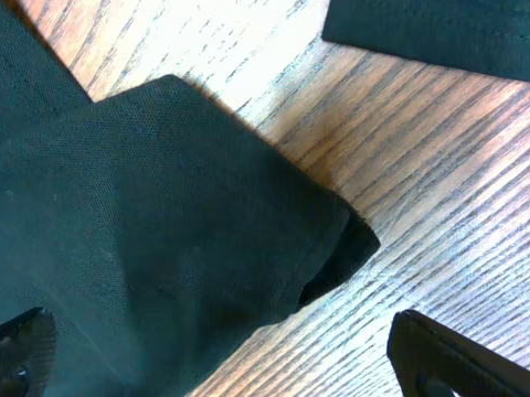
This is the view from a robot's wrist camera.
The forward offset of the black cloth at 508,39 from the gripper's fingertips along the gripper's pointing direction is 4.0 cm.
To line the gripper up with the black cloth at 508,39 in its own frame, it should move 8.2 cm right and 7.0 cm up.
